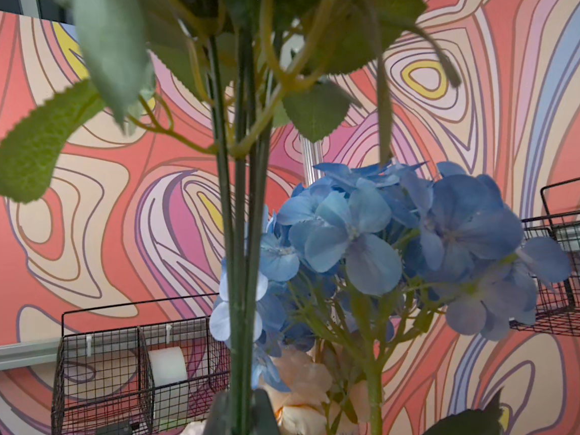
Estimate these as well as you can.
### i need the depth for pixel (533, 15)
507 millimetres.

### Hey, which is nearer the camera, pixel (22, 89) or pixel (4, 343)?
Pixel (4, 343).

### What's the depth to pixel (132, 224)?
598 millimetres.

### How far away does pixel (45, 363) sit from the point where this was shot?
490 millimetres.

### distance camera pixel (471, 3)
574 millimetres.

